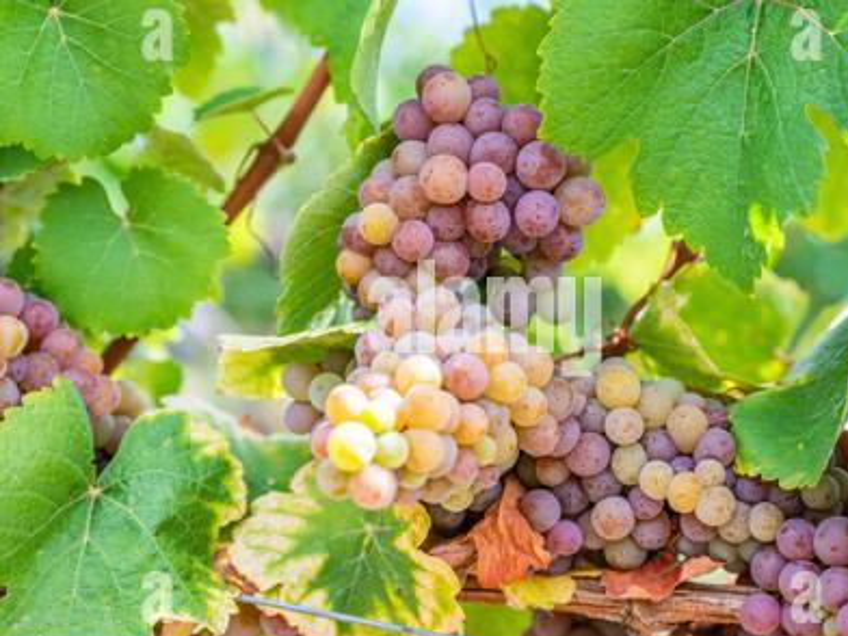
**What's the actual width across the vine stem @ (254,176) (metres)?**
0.009 meters

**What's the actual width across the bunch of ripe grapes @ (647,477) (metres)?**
0.061 meters

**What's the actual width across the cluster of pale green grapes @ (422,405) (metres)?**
0.073 meters

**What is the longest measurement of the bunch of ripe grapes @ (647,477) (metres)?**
0.103 meters

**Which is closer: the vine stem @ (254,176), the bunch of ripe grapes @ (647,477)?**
the bunch of ripe grapes

